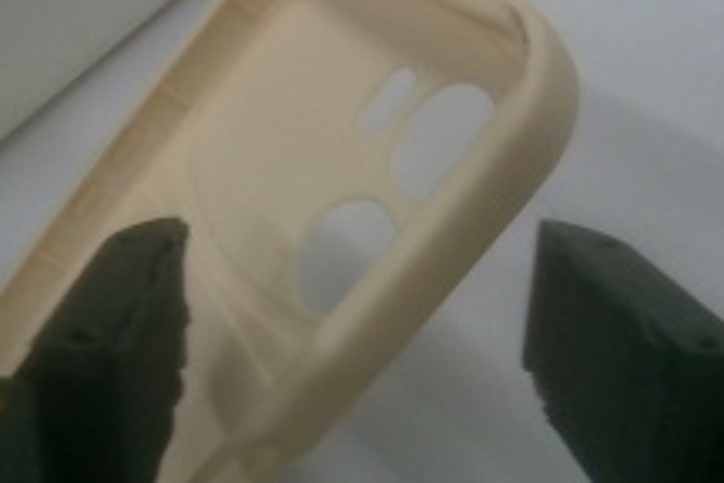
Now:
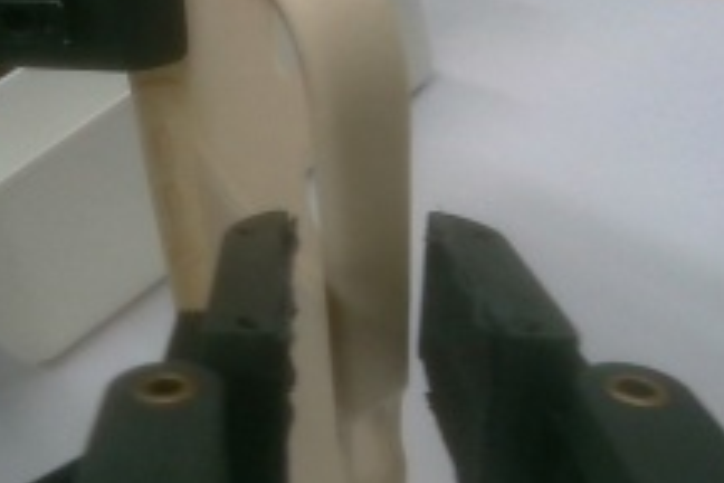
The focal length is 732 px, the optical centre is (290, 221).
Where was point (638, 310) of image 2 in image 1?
[661, 108]
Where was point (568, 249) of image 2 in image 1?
[566, 34]
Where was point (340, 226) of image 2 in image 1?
moved
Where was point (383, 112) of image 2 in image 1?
moved
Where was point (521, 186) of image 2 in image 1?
out of view
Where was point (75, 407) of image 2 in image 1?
out of view
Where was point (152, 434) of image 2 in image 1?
on the gripper
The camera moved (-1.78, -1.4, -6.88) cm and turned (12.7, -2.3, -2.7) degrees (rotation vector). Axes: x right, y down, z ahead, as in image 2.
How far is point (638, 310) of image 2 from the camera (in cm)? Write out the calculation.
In image 1: (661, 108)
Lens distortion: small
Without the rotation = (661, 108) rotated by (-12.7, 2.3, 2.7) degrees = (697, 289)
Disparity in x = 697 - 638 = 59 px
Pixels from centre = 697 - 290 = 407 px
Depth = (focal length * move right - pixels from centre * move ahead) / disparity = (732 * (-1.78) - 407 * (-6.88)) / 59 = (-1302.96 - (-2800.16)) / 59 = 1497.2 / 59 = 25.4 cm
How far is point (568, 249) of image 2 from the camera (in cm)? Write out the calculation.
In image 1: (566, 34)
Lens distortion: small
Without the rotation = (566, 34) rotated by (-12.7, 2.3, 2.7) degrees = (596, 212)
Disparity in y = 212 - 249 = -37 px
Pixels from centre = 212 - 221 = -9 px
Depth = (focal length * move down - pixels from centre * move ahead) / disparity = (732 * (-1.4) - (-9) * (-6.88)) / (-37) = (-1024.8 - 61.92) / (-37) = -1086.72 / (-37) = 29.4 cm
